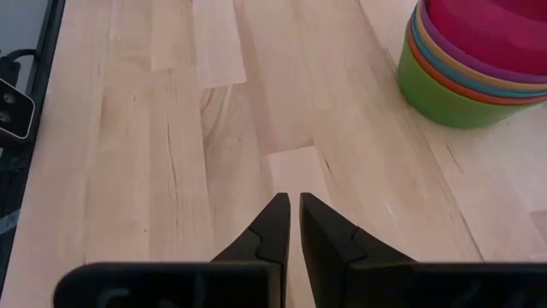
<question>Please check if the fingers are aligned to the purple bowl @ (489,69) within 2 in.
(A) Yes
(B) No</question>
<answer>(B)</answer>
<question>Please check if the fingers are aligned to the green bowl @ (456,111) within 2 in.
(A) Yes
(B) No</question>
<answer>(B)</answer>
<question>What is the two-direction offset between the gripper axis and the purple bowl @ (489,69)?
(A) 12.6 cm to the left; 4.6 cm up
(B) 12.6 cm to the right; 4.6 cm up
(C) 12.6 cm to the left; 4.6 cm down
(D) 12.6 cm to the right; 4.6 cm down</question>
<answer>(B)</answer>
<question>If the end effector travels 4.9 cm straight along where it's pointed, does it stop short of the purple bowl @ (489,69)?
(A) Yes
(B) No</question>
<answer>(A)</answer>
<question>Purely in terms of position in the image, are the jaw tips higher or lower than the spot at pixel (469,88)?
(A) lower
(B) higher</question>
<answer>(A)</answer>
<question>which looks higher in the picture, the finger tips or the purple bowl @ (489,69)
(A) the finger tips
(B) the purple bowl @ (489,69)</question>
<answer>(B)</answer>
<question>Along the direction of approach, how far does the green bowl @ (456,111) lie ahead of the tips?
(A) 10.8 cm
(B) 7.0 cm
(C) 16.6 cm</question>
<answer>(A)</answer>
